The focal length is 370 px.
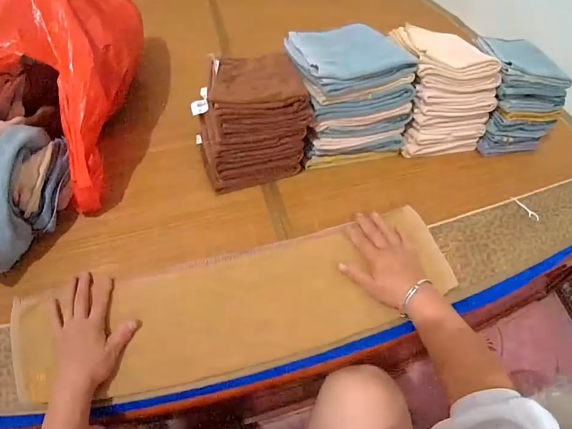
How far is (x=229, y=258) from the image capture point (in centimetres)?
51.5

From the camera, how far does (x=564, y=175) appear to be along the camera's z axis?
626mm

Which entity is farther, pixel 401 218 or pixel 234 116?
pixel 401 218

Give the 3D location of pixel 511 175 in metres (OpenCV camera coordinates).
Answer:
(0.439, -0.077, 0.627)

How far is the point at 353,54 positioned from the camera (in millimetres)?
523

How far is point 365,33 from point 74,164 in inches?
19.73

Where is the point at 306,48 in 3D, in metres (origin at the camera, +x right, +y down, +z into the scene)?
(0.025, -0.265, 0.552)

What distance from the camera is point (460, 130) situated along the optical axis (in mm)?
614

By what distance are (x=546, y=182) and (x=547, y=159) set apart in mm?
85

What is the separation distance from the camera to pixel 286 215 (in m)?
0.556

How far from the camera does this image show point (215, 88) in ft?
1.689

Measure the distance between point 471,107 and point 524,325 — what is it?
0.715 metres

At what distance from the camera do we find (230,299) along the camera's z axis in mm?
493

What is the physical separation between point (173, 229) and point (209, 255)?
70 mm

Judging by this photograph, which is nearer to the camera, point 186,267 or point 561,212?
point 186,267

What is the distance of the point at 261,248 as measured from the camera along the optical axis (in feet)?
1.706

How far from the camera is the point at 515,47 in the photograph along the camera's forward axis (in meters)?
0.593

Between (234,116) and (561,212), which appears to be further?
(561,212)

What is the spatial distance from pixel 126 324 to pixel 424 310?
1.269ft

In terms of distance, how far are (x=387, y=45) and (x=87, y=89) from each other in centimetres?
46.5

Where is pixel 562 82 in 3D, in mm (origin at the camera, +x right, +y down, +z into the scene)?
(521, -259, 532)
